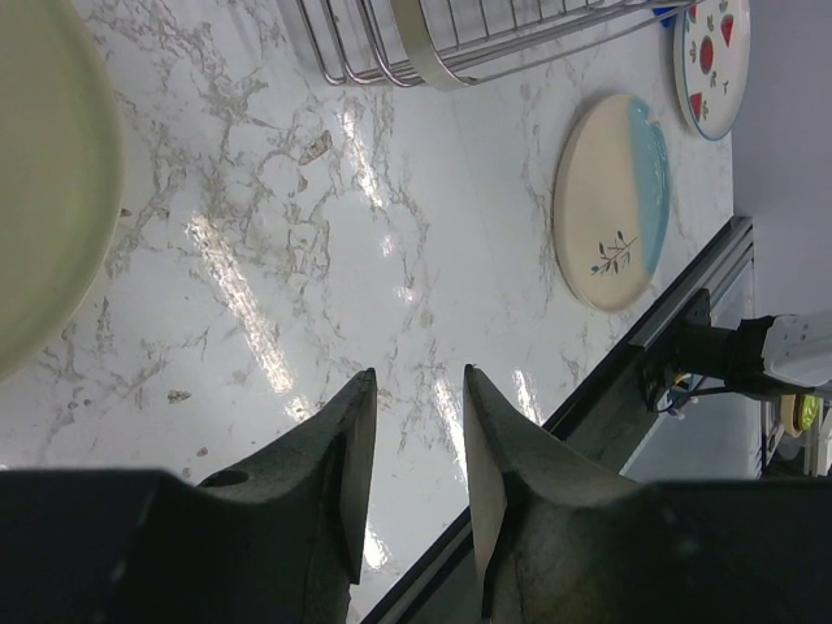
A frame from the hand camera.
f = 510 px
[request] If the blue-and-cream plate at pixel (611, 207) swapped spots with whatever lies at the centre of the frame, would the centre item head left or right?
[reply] Right
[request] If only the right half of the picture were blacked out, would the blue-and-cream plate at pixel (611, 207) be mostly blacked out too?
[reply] Yes
